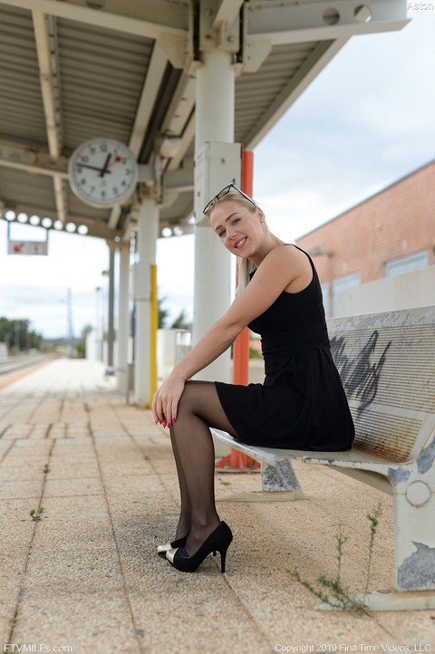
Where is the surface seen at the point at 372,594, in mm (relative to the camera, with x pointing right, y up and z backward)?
(505, -876, -2150)

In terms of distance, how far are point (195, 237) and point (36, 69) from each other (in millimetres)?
3705

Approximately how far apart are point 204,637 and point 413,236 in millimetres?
18797

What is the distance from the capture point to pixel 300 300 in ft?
8.57

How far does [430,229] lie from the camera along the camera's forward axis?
60.8 feet

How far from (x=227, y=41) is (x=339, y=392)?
372 centimetres

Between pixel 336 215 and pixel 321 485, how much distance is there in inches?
869

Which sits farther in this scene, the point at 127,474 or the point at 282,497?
the point at 127,474

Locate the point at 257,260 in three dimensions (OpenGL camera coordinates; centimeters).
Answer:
(17, 29, -282)

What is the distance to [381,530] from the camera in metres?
3.13

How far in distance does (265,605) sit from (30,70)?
7.22 metres

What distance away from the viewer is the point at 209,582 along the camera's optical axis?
239cm

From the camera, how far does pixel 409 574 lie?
84.5 inches

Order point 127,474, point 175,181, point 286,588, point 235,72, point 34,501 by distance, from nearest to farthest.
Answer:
point 286,588 → point 34,501 → point 127,474 → point 235,72 → point 175,181

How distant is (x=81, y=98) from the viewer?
8.47 metres

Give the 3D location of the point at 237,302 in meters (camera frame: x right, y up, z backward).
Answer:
(0.08, 0.10, -2.57)

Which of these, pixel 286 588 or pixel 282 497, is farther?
pixel 282 497

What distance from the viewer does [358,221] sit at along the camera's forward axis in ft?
77.0

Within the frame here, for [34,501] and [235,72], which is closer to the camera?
[34,501]

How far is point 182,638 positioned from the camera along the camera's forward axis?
1.91 metres

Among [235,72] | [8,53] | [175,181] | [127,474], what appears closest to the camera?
[127,474]

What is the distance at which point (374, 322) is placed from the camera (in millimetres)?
3029

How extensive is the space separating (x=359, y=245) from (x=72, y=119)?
15.7 meters
